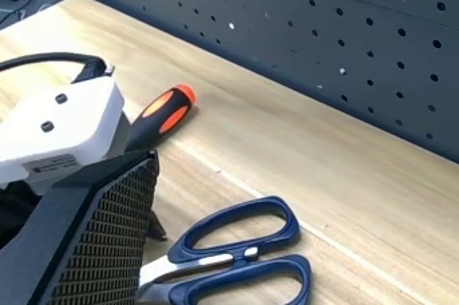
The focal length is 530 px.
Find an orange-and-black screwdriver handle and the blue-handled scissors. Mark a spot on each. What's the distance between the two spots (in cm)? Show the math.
Orange-and-black screwdriver handle: pixel (167, 111), depth ≈ 41.9 cm
Blue-handled scissors: pixel (185, 258), depth ≈ 32.9 cm
Difference in the image plane ≈ 9.7 cm
Depth difference = 41.9 − 32.9 = 9.0 cm
Distance = √(difference in the image plane² + depth difference²) = √(9.7² + 9.0²) = 13.2 cm
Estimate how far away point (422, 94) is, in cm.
37.7
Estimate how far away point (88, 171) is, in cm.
8.6
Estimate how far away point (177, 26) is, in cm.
55.8
